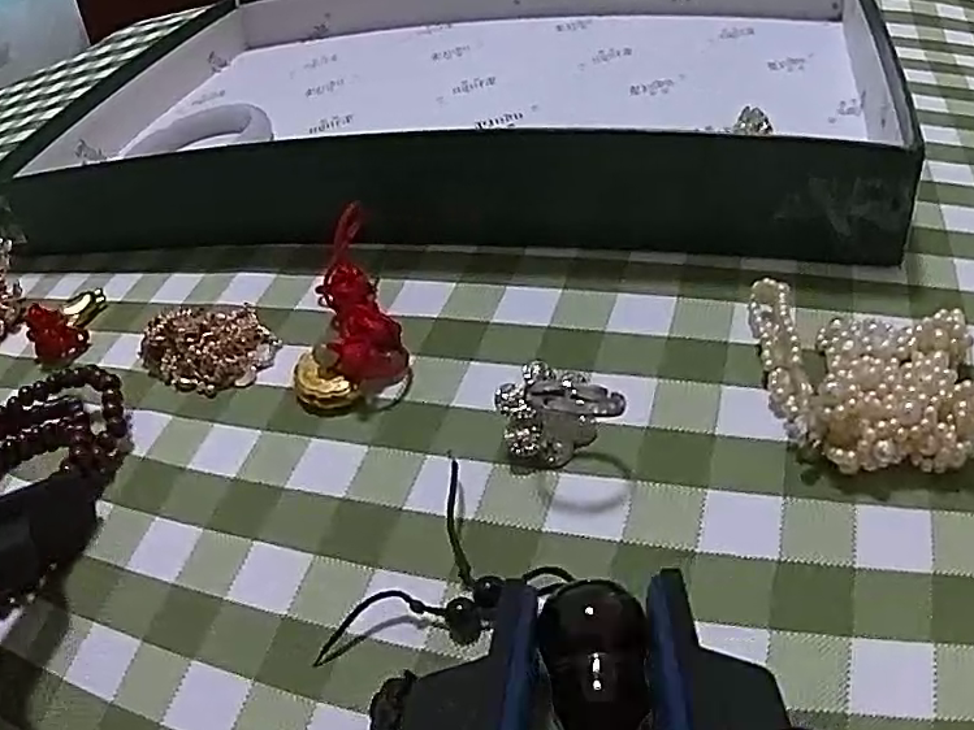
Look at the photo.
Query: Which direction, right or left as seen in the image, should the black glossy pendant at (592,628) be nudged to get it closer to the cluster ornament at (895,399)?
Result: right
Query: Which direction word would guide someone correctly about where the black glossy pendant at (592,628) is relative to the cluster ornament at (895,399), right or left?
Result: left
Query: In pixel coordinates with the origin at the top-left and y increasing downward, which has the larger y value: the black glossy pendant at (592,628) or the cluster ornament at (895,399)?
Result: the black glossy pendant
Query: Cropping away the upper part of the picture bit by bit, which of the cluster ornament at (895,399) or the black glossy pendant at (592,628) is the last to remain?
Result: the black glossy pendant
